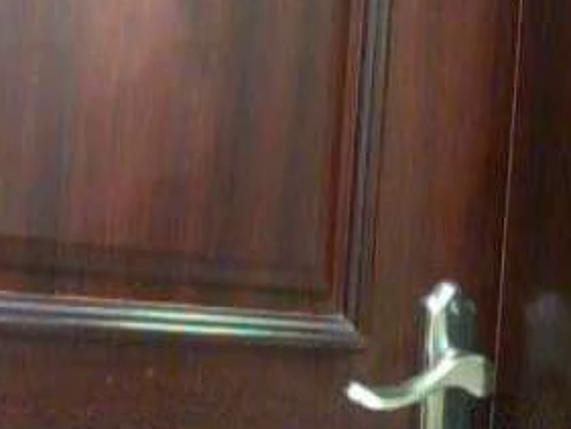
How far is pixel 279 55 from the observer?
0.48m

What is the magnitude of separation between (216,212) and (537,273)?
0.24 meters

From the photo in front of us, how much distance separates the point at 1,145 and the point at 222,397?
19.7 centimetres

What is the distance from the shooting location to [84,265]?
0.44 meters

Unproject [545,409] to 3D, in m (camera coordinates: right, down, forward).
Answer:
(0.189, 0.107, 0.485)

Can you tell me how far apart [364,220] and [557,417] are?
174 millimetres

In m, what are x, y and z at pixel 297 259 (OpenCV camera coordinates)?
(0.008, 0.025, 0.488)

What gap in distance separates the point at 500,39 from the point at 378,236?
6.30 inches

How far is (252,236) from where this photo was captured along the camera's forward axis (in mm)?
477

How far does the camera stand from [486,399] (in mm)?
526

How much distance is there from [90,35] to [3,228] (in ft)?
0.36

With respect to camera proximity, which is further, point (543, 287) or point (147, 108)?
point (543, 287)

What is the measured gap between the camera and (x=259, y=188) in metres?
0.48

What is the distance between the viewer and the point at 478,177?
538 millimetres

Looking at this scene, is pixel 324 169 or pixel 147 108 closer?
pixel 147 108

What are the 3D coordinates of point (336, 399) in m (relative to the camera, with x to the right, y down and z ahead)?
(0.038, 0.105, 0.498)

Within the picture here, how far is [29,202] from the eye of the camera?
0.42 meters

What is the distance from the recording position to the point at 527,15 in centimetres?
53.4

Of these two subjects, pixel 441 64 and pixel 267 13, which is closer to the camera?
pixel 267 13

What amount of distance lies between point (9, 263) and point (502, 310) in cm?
36.9

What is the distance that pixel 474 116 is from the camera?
537 mm
